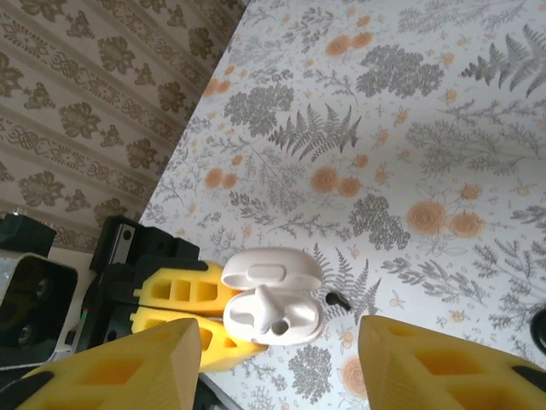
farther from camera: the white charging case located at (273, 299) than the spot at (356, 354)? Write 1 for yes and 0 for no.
0

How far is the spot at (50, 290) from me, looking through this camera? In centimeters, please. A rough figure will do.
around 19 centimeters

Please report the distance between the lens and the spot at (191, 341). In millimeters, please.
around 86 millimeters

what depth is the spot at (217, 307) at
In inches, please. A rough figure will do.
around 6 inches

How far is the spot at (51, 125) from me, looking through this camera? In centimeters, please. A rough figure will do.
around 58 centimeters

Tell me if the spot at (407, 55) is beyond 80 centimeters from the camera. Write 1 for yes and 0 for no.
0

